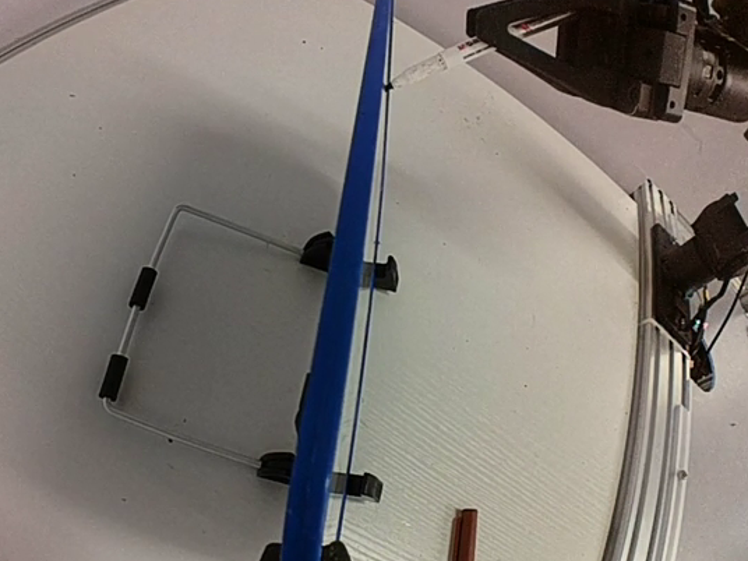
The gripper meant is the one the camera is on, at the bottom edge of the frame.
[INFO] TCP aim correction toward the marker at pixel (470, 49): 7.9 centimetres right / 12.0 centimetres up.
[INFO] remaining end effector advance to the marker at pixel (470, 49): 17.5 centimetres.
